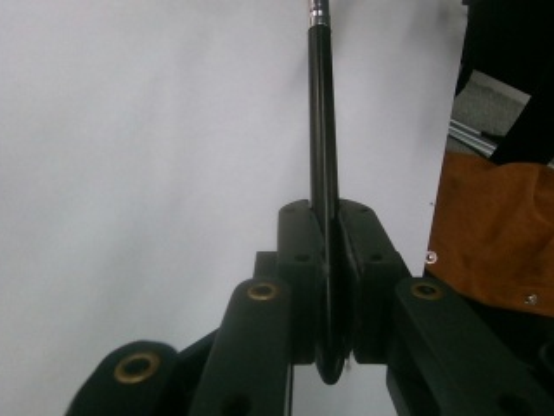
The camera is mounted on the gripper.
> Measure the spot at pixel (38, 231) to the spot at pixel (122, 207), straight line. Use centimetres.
3.3 centimetres
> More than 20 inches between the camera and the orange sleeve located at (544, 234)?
nope
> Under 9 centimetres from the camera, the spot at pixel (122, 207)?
nope
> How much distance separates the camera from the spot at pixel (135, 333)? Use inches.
5.8 inches
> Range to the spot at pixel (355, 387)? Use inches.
6.1 inches
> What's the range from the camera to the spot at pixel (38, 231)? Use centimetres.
15.7 centimetres
